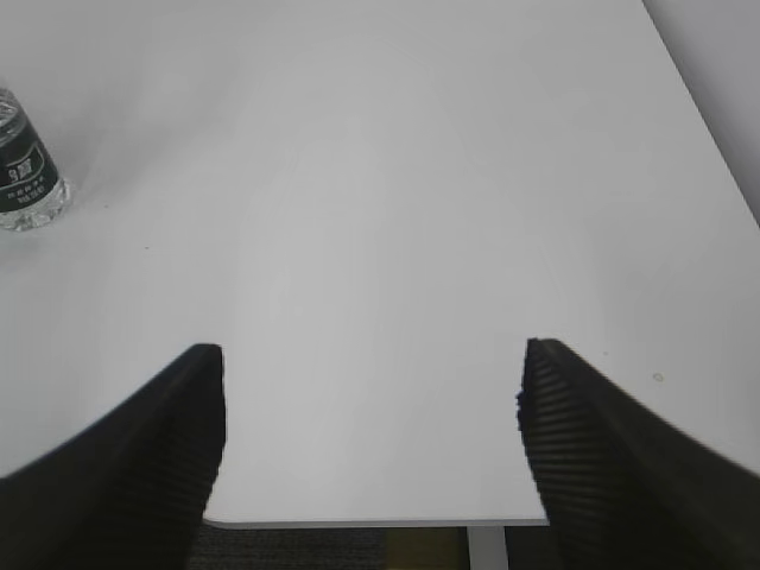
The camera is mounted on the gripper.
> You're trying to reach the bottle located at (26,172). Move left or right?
Left.
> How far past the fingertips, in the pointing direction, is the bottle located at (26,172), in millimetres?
306 millimetres.
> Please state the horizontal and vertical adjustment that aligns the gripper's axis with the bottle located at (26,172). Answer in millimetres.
Left: 239 millimetres / down: 39 millimetres.
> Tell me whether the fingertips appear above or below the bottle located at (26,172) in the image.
Below.
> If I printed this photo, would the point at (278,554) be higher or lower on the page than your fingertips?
Lower.
